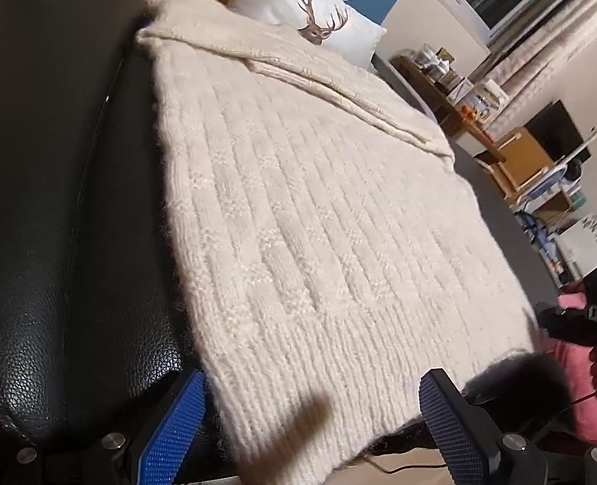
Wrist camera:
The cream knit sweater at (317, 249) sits 18.2 cm from the camera.
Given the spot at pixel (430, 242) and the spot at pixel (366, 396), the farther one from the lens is the spot at pixel (430, 242).
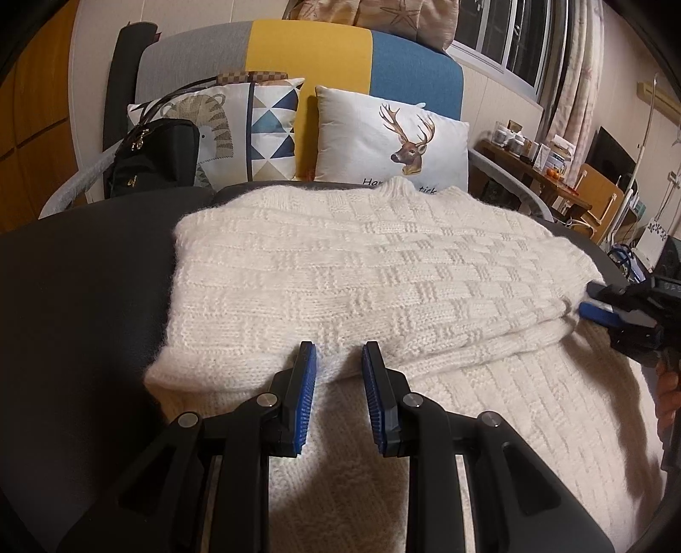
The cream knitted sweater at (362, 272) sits 15.2 cm from the camera.
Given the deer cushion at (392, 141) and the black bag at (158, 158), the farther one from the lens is the deer cushion.
